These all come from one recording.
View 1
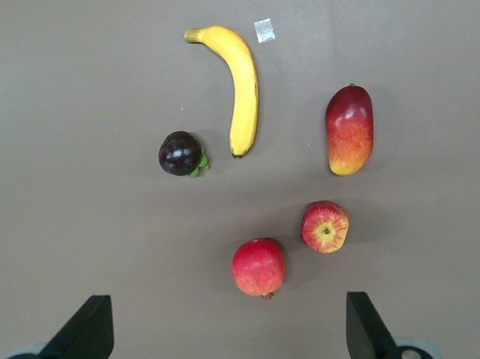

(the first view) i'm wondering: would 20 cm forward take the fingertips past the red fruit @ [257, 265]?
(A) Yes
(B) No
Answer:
B
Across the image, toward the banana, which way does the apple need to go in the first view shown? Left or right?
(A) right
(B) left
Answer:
B
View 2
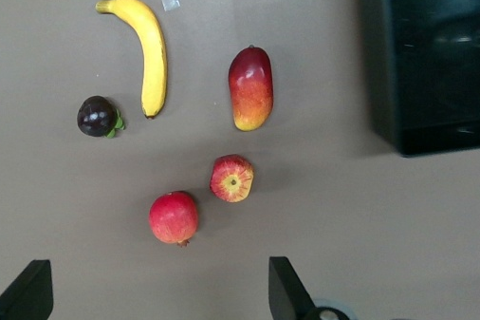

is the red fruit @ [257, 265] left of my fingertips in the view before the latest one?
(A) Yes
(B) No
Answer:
B
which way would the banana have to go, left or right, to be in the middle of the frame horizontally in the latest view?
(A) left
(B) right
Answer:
B
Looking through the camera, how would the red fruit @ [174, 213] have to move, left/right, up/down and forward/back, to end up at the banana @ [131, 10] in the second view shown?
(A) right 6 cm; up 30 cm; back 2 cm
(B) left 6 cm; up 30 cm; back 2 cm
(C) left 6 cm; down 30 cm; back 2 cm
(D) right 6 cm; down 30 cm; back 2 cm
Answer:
B
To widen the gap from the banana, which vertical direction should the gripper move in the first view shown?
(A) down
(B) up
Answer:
A
